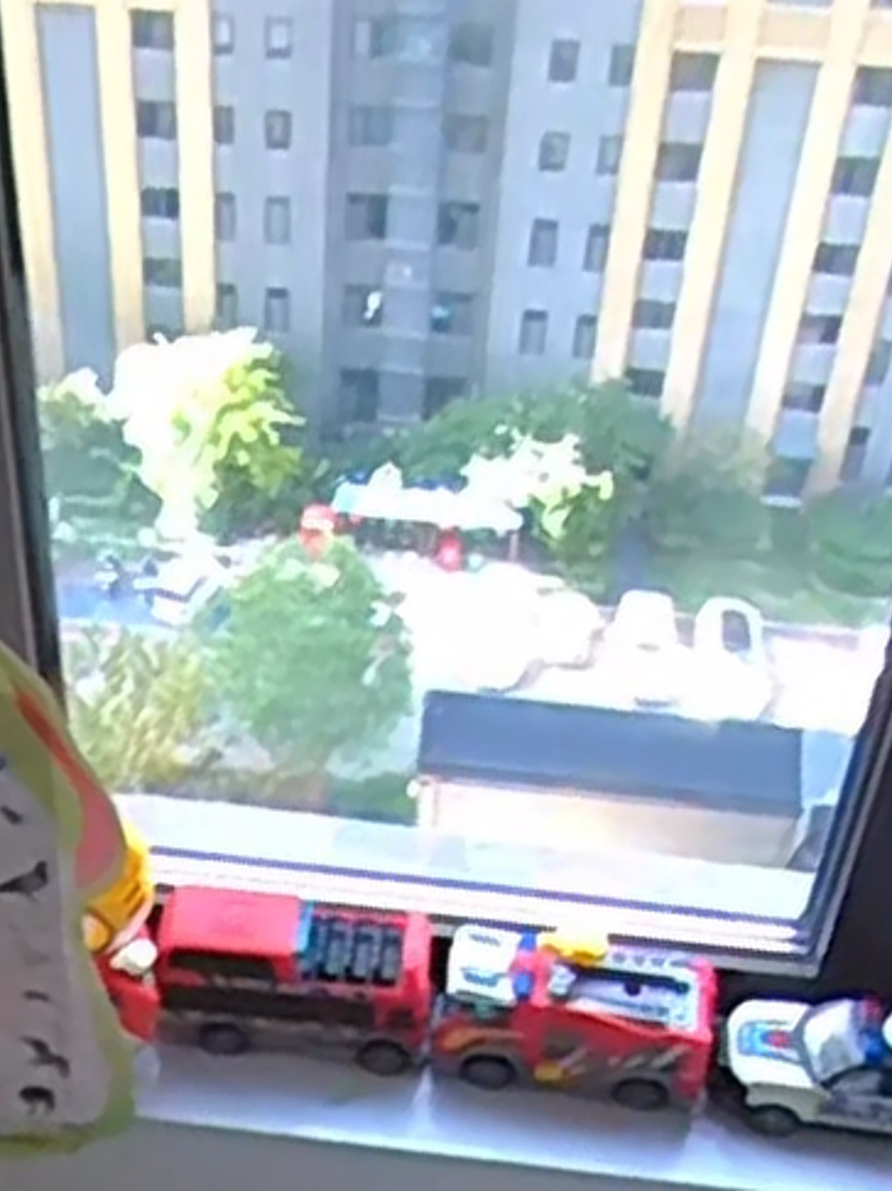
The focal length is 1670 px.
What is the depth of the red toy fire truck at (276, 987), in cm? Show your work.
Endpoints: (156, 960), (433, 998)
Real span ~ 19.8 cm
Span in pixels = sqrt((433 - 156)**2 + (998 - 960)**2) = 280 px
Distance from the camera = focal length * real span / span in pixels = 1670 * 19.8 / 280 = 118.1 cm
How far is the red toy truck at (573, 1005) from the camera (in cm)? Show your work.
Endpoints: (437, 998), (717, 1036)
Real span ~ 19.8 cm
Span in pixels = sqrt((717 - 437)**2 + (1036 - 998)**2) = 283 px
Distance from the camera = focal length * real span / span in pixels = 1670 * 19.8 / 283 = 116.8 cm
